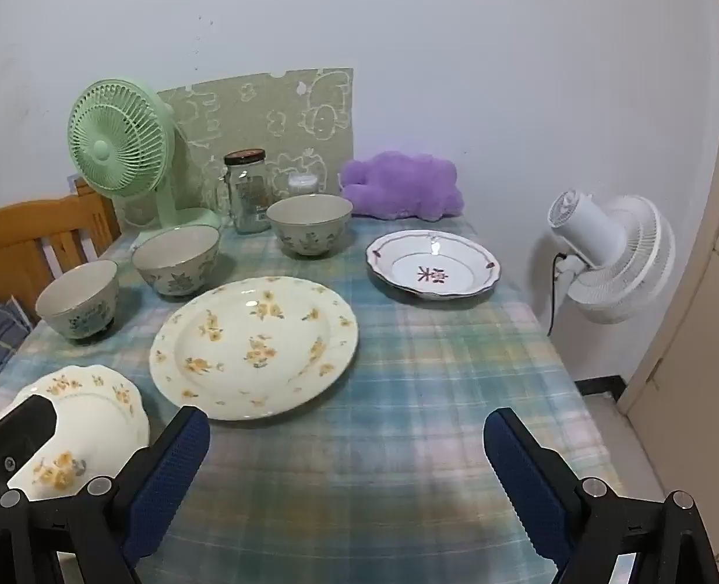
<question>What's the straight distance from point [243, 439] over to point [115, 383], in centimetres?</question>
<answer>13.7 centimetres</answer>
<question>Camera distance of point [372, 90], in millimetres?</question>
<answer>604 millimetres</answer>
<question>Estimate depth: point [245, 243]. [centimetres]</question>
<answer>57.3 centimetres</answer>
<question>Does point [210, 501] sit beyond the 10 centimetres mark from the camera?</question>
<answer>yep</answer>
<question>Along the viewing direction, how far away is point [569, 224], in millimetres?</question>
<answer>571 millimetres</answer>
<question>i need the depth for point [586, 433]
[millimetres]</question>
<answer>260 millimetres</answer>
